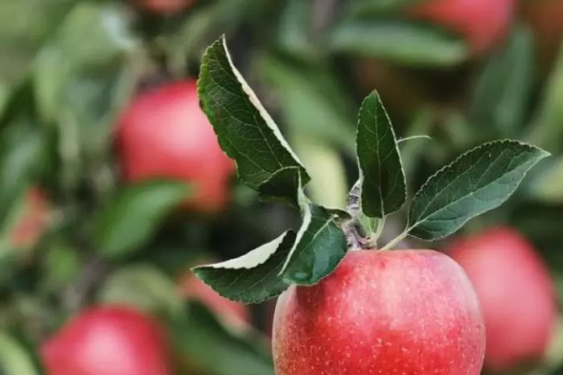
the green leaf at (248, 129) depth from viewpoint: 58.0 cm
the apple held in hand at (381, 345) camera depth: 60.3 cm
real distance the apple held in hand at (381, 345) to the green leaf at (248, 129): 9.2 cm
